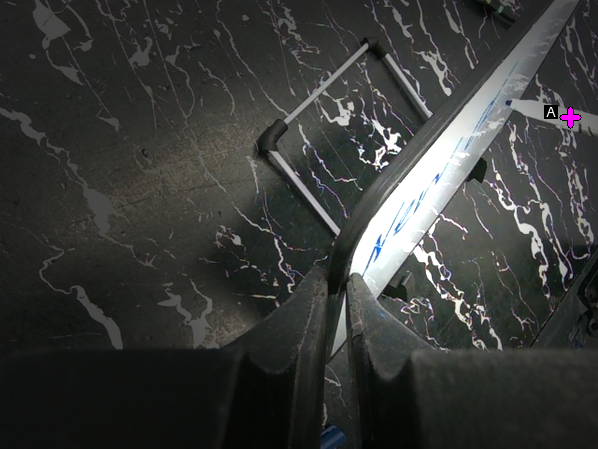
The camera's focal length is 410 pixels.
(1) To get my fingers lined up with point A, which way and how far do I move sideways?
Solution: right by 11.8 centimetres
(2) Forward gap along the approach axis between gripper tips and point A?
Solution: about 9.1 centimetres
